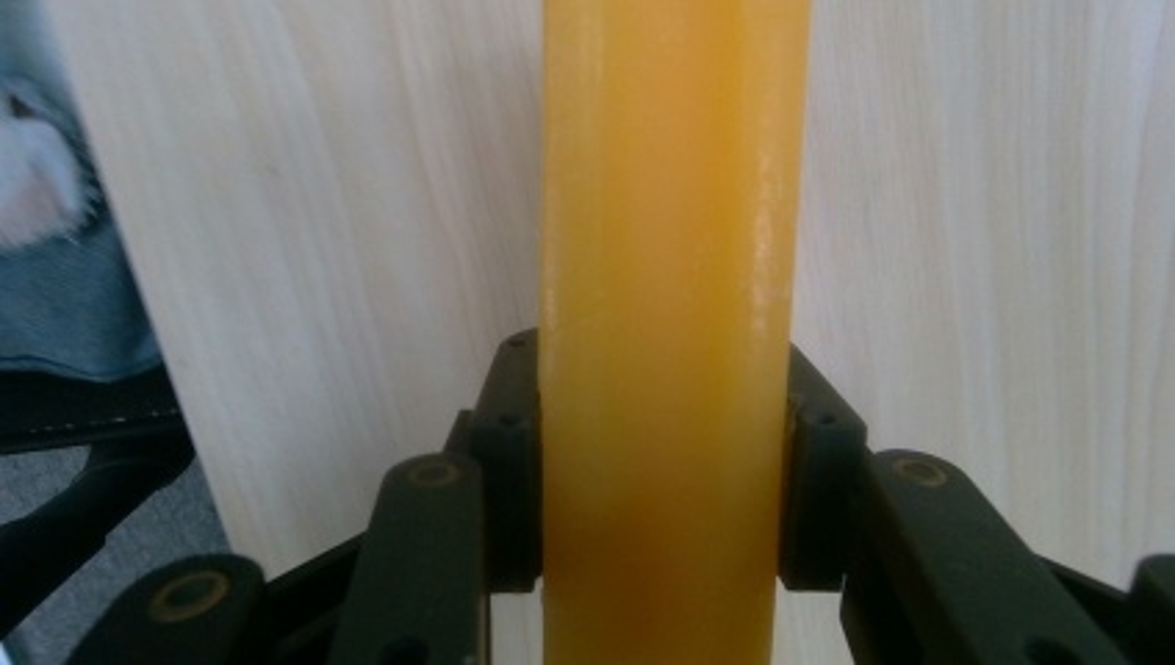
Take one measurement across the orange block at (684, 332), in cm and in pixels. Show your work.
True size ~ 3.1 cm
Opposite edges: (542, 330), (788, 334)
Size in pixels = sqrt((788 - 542)**2 + (334 - 330)**2) = 246 px
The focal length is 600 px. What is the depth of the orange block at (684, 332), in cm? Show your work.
Depth = focal length * true size / size in pixels = 600 * 3.1 / 246 = 7.6 cm
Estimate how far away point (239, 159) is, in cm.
14.2
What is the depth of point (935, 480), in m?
0.068
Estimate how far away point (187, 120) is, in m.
0.139
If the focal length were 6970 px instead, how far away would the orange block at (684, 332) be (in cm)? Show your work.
Depth = focal length * true size / size in pixels = 6970 * 3.1 / 246 = 87.8 cm
